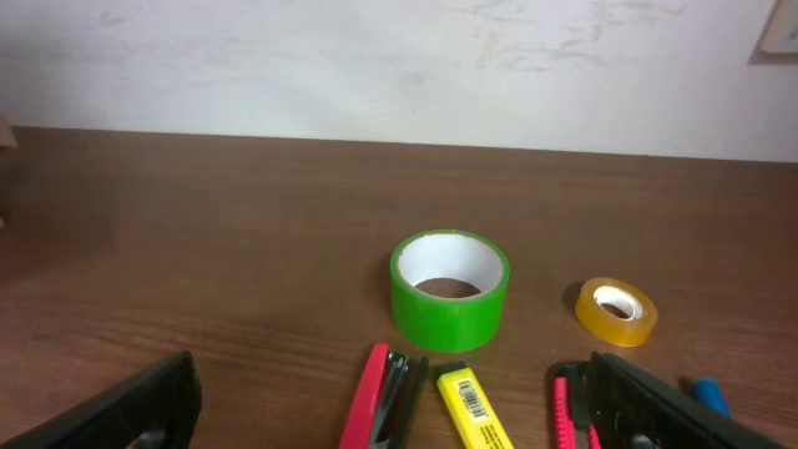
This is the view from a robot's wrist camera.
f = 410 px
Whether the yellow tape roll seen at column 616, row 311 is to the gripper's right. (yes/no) yes
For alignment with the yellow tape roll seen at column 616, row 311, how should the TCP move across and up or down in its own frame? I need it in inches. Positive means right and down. [6.9, 5.0]
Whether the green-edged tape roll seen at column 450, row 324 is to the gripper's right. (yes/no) yes
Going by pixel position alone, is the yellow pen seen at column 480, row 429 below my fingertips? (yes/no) yes
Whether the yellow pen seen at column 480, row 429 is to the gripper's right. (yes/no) yes
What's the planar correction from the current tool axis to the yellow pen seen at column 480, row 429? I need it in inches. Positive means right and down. [1.9, 5.2]
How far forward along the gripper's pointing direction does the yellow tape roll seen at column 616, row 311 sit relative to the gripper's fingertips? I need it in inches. 7.6
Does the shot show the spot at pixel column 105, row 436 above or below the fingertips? below
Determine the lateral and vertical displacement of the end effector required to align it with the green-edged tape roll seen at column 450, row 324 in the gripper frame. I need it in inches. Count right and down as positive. [1.5, 4.3]
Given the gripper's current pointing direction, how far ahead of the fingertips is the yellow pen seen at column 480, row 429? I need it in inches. 3.5
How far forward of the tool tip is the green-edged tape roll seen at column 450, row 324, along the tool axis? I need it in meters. 0.154
